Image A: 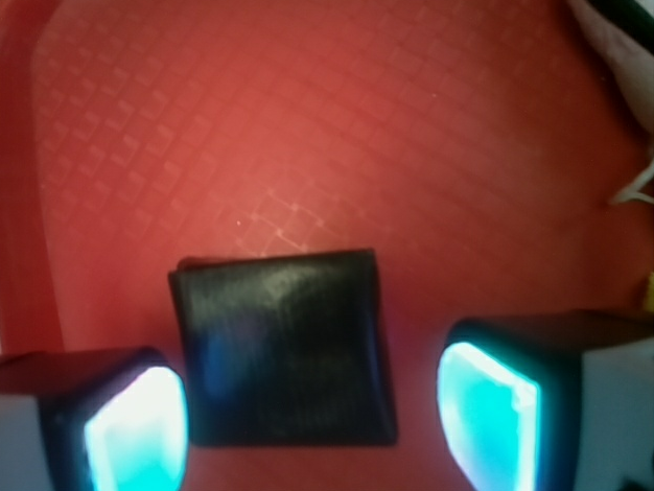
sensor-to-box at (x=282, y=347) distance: 8 centimeters
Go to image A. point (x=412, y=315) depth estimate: 10 centimeters
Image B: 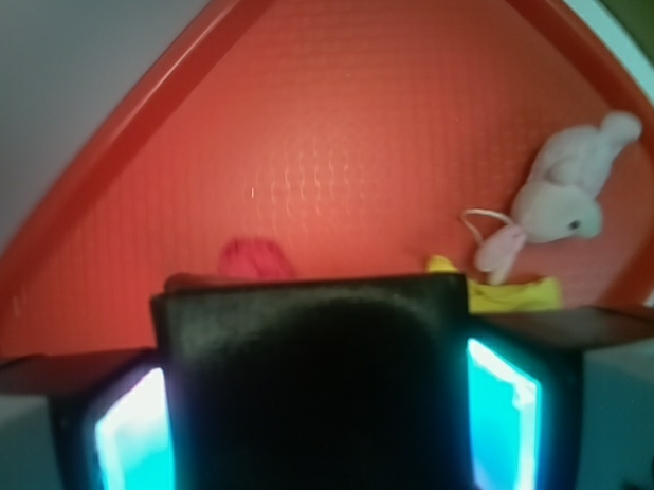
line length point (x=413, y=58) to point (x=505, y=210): 10 centimeters
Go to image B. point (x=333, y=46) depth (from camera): 18 centimeters
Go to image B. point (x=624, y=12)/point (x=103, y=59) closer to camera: Point (x=103, y=59)
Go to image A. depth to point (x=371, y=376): 8 centimeters
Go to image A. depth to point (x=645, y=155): 10 centimeters
